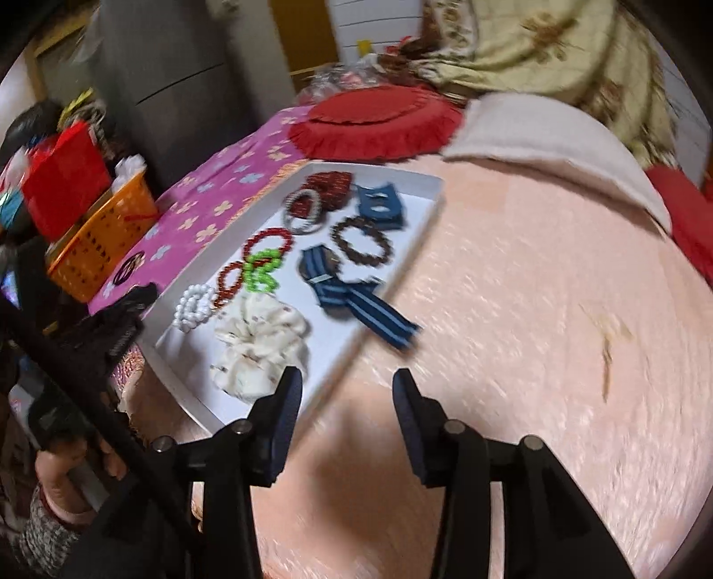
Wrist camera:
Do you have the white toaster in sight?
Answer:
no
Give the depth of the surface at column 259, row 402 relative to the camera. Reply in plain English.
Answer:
I'd estimate 91 millimeters.
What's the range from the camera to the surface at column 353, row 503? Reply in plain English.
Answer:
It's roughly 144 millimeters from the lens.
